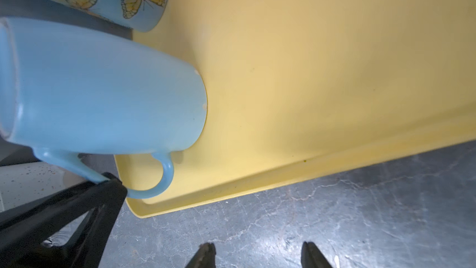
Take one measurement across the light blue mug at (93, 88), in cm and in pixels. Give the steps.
True span ≈ 8.1 cm
Edges: (61, 166), (115, 36)
Apparent span = √((115 - 61)² + (166 - 36)²) = 141 px
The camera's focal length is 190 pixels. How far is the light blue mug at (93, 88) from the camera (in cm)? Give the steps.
Distance from the camera = focal length × true span / apparent span = 190 × 8.1 / 141 = 10.9 cm
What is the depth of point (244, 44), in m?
0.141
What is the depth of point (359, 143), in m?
0.109
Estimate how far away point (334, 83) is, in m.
0.112
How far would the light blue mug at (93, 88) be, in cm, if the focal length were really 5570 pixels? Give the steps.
Distance from the camera = focal length × true span / apparent span = 5570 × 8.1 / 141 = 320.0 cm
